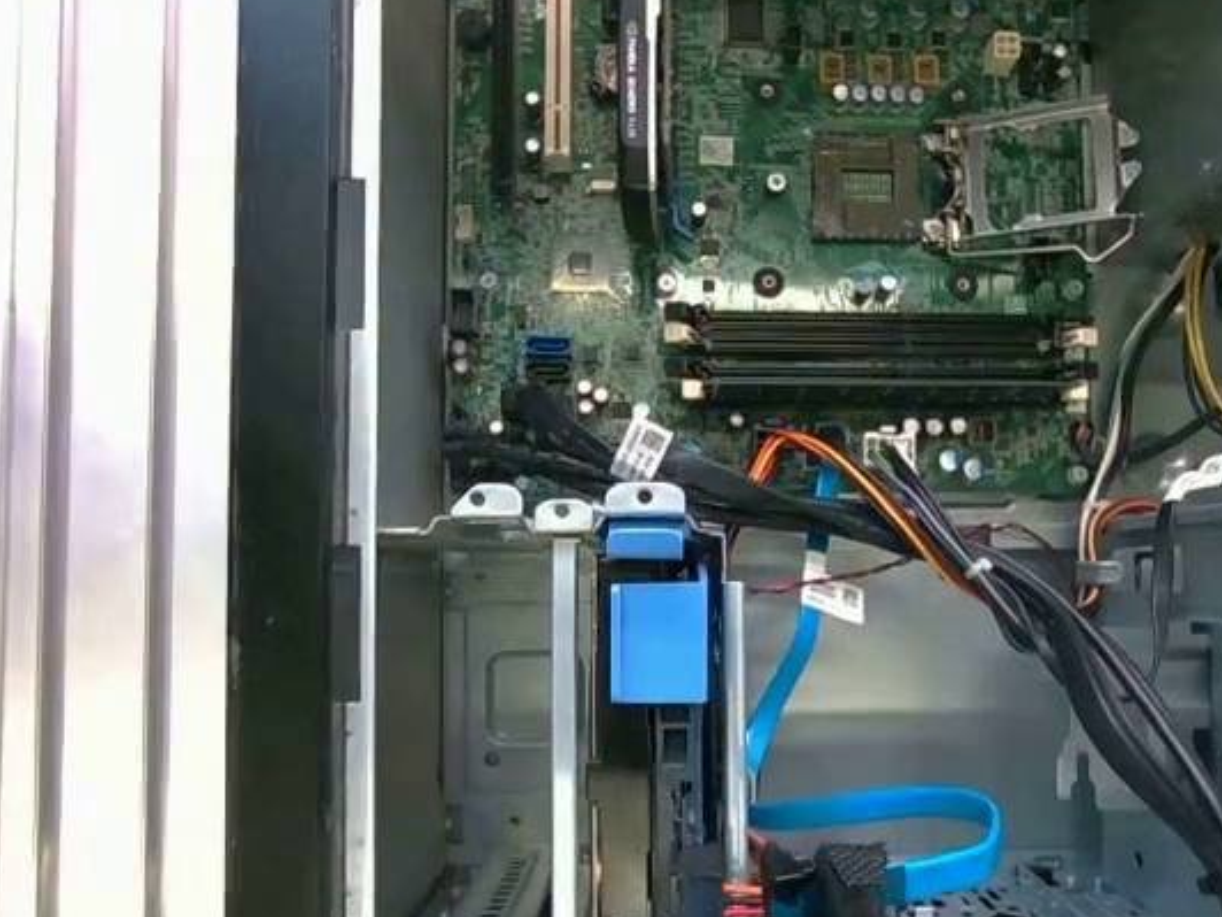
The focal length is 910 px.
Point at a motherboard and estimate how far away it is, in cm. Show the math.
Location: (759, 201)
Opposite edges: (452, 228), (1109, 238)
Span in the image = sqrt((1109 - 452)**2 + (238 - 228)**2) = 657 px
Actual span ~ 24.4 cm
Distance from the camera = focal length * actual span / span in the image = 910 * 24.4 / 657 = 33.8 cm
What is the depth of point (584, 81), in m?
0.343
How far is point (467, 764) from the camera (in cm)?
34.5
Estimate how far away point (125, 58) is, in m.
0.356
